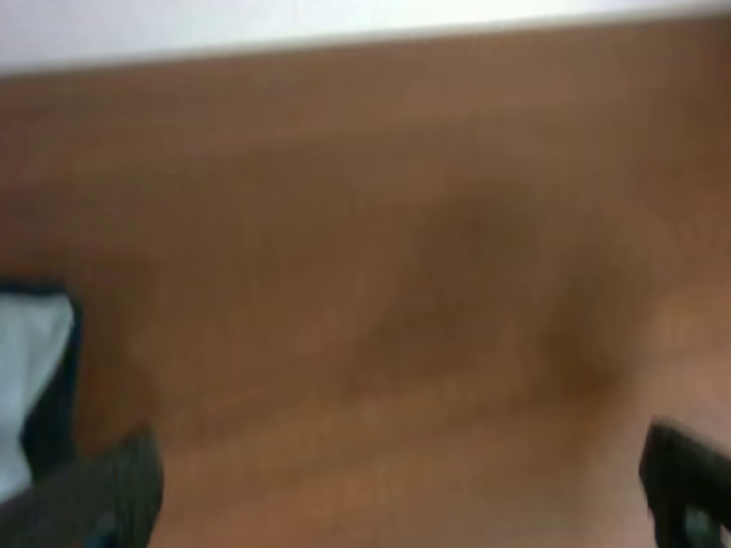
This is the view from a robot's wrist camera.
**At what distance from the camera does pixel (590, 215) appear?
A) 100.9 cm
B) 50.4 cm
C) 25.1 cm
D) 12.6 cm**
B

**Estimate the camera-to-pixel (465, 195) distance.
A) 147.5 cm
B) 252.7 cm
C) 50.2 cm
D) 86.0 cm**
C

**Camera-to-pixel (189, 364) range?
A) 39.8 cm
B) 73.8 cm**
A

